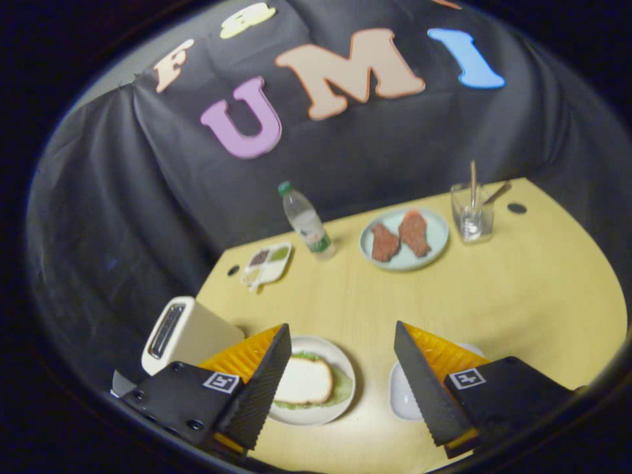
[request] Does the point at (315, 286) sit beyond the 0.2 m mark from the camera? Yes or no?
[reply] yes
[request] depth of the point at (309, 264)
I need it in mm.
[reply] 562 mm
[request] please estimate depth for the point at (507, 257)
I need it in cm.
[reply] 30.5 cm
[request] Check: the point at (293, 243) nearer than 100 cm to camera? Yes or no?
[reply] yes
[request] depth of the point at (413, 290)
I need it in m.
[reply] 0.361 m
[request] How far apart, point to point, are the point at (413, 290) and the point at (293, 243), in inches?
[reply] 17.0 in
